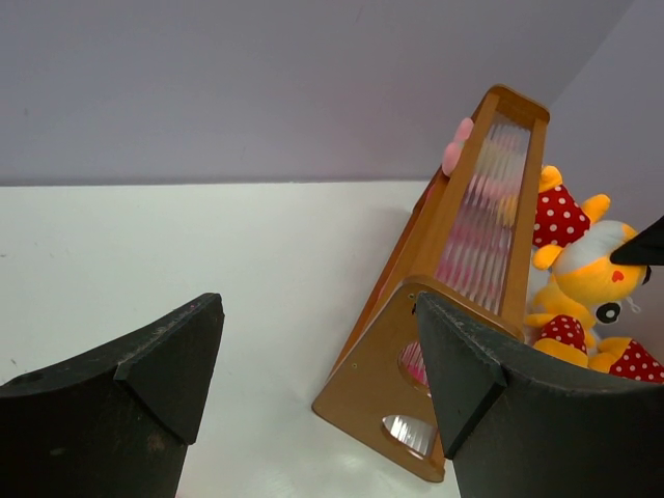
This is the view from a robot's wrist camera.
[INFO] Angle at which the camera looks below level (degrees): 46
